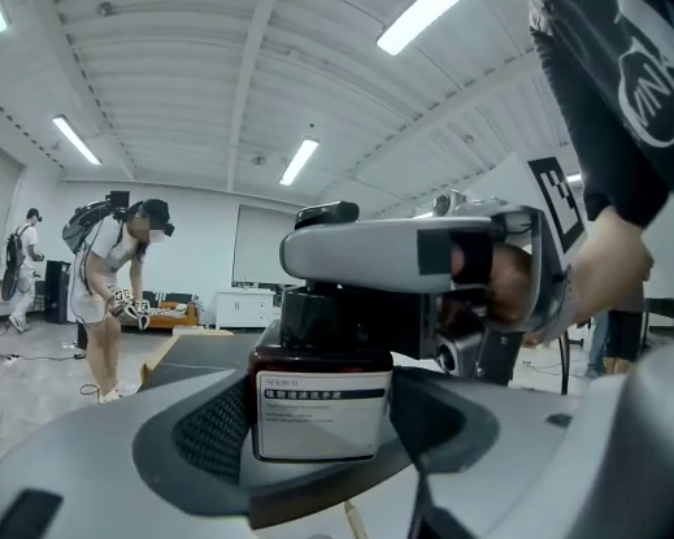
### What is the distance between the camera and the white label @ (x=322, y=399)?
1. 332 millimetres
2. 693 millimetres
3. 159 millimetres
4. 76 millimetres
4

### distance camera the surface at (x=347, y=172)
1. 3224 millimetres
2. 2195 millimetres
1

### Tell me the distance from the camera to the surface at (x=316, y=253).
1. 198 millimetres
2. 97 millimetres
2

